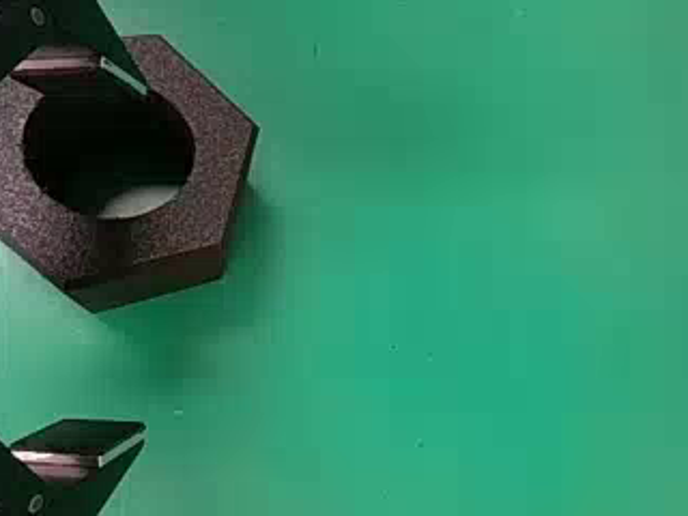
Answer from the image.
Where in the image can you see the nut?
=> (203, 162)
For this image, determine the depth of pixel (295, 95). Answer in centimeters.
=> 24.7
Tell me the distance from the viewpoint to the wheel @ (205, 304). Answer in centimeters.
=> Not in this picture
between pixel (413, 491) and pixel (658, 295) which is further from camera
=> pixel (658, 295)
